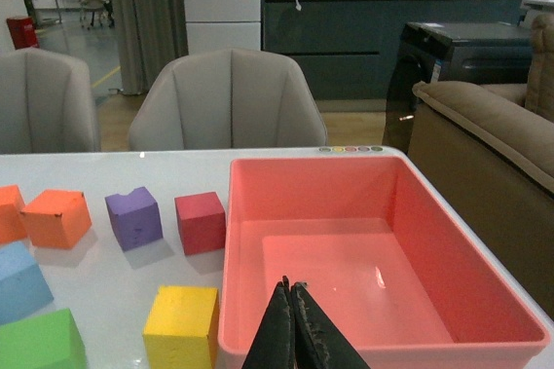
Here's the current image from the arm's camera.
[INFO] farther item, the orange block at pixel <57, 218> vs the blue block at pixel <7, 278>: The orange block
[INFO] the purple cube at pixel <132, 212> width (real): 6.7 centimetres
